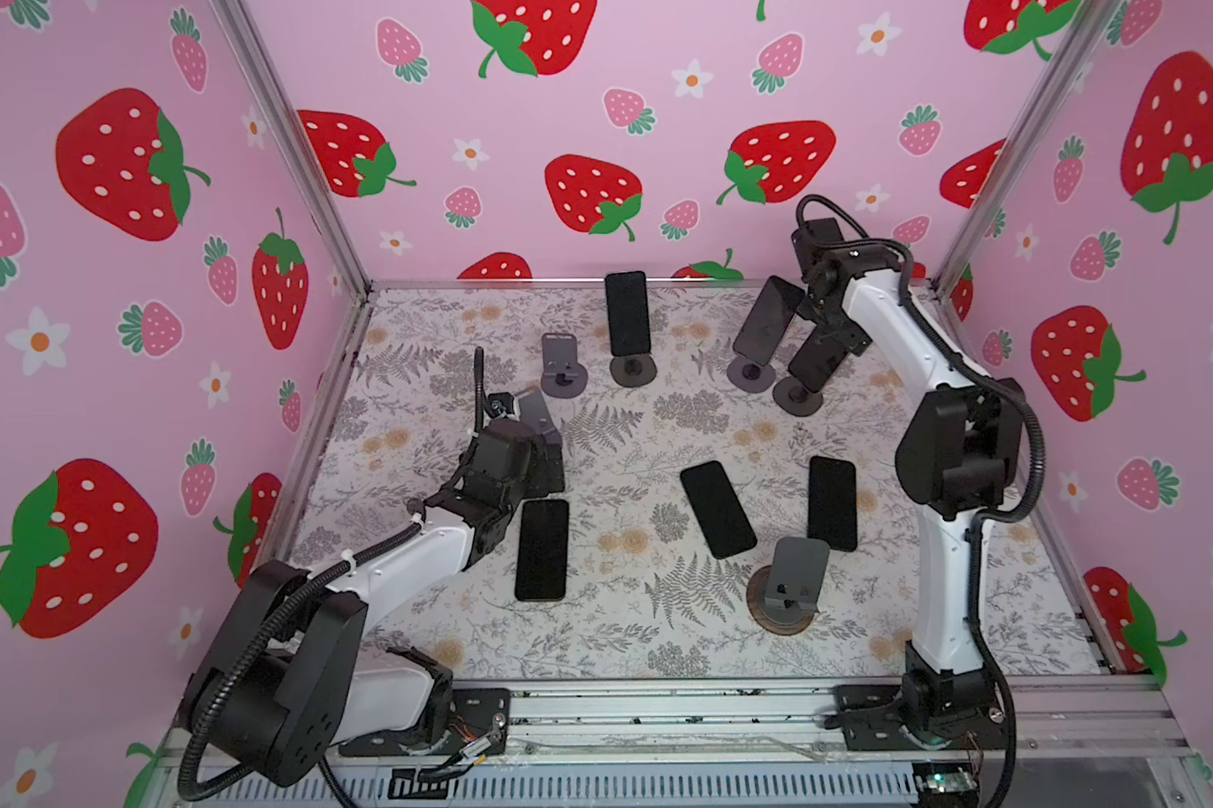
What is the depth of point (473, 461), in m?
0.708
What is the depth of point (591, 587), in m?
0.860
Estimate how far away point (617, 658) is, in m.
0.805
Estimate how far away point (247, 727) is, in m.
0.415
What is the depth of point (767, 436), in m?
1.020
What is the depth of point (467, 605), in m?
0.848
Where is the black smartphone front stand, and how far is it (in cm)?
(725, 528), 90.7 cm
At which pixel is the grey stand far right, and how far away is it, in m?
(790, 393), 1.070 m
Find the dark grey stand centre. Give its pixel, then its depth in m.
(631, 371), 1.100 m
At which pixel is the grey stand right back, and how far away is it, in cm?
(744, 372), 110.0 cm
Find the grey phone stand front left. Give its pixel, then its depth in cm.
(532, 408), 95.1 cm
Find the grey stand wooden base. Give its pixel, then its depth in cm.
(783, 596), 79.4 cm
